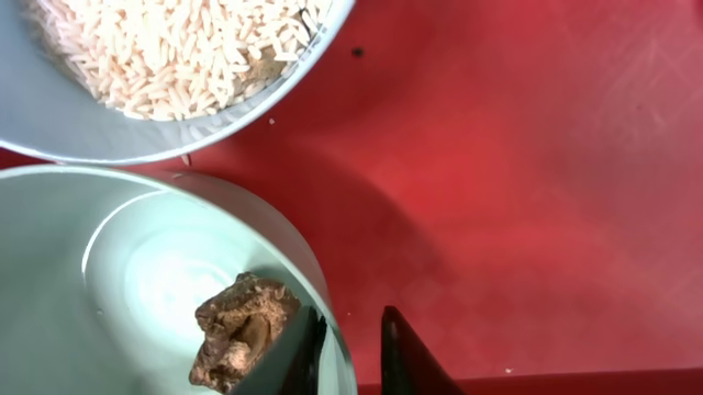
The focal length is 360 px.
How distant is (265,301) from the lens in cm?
11.3

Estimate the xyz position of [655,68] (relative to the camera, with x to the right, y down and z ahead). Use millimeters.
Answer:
(94, -40, 110)

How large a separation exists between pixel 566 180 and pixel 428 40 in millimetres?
65

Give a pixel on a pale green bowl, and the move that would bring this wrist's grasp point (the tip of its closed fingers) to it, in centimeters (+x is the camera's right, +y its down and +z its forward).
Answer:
[131, 273], offset (-8.0, -0.6, 3.4)

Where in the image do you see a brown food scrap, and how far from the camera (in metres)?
(237, 328), 0.114 metres

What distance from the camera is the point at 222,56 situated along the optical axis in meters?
0.098

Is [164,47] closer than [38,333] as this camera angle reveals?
Yes

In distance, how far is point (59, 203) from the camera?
108 mm

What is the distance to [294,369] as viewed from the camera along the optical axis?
67mm

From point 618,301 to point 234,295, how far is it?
137mm

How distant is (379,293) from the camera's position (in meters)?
0.132

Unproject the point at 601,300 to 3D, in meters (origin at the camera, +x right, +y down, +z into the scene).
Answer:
(0.092, 0.037, 0.130)

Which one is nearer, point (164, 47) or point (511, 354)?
point (164, 47)

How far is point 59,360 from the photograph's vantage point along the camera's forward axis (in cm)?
12.4

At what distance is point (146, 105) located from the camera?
0.331ft

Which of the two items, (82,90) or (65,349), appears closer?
(82,90)

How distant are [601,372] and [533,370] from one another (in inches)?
1.03

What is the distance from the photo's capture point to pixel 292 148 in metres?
0.120

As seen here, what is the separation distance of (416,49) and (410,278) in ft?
0.256
